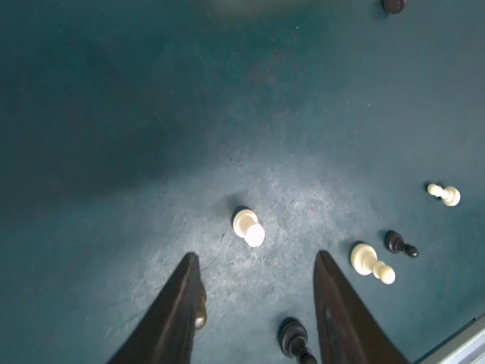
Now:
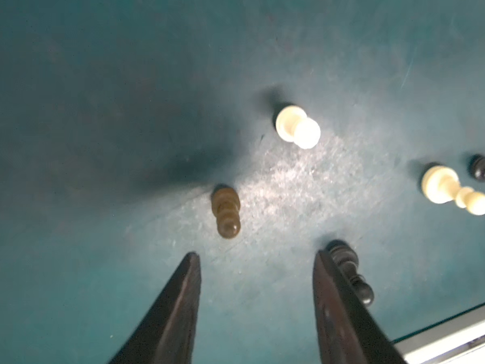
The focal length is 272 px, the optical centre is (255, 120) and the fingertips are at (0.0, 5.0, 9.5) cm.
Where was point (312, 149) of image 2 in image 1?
[262, 242]
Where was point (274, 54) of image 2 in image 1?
[230, 170]
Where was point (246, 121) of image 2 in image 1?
[210, 224]
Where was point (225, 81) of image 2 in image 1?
[193, 194]
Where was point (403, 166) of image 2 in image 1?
[335, 246]
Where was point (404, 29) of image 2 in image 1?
[322, 144]
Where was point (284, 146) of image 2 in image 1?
[240, 241]
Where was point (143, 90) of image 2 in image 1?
[127, 208]
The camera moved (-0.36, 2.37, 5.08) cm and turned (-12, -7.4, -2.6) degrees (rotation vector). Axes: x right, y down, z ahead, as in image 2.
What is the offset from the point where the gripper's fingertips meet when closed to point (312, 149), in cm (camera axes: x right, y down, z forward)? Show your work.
In image 1: (262, 242)
Lens distortion: small, but non-square pixels can throw off triangulation
Depth ~ 15.0 cm
Right of the camera = (x - centre x) * depth / focal length = (312 - 255) * 15.0 / 272 = 3.1 cm
Down from the camera = (y - centre y) * depth / focal length = (149 - 120) * 15.0 / 272 = 1.6 cm
Offset = (right, down, depth) - fingertips = (3.1, 1.6, 15.0) - (0.0, 5.0, 9.5) = (3.1, -3.4, 5.5) cm
Is that point where the fingertips would close? no
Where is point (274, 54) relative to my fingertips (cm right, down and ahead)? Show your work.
In image 1: (230, 170)
Lens distortion: small, but non-square pixels can throw off triangulation
Depth ~ 13.8 cm
Right of the camera ~ 1.0 cm
Down from the camera ~ -3.1 cm
Offset = (right, down, depth) - fingertips = (1.0, -3.1, 13.8) - (0.0, 5.0, 9.5) = (1.0, -8.1, 4.3) cm
Is that point where the fingertips would close? no
